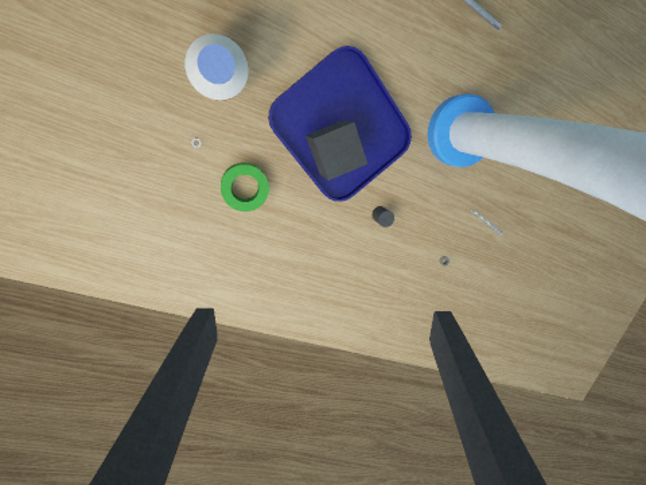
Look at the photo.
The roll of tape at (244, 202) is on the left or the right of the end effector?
left

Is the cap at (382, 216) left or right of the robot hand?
right

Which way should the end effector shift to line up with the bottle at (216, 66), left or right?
left

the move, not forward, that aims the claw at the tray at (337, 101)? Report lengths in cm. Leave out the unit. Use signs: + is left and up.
[-1.1, 4.6]

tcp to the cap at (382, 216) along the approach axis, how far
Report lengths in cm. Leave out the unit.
32.6

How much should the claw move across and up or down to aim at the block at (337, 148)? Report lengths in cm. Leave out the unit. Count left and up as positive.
[-1.1, 0.4]

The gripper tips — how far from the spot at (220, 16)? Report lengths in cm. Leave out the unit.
38.0

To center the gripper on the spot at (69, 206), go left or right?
left

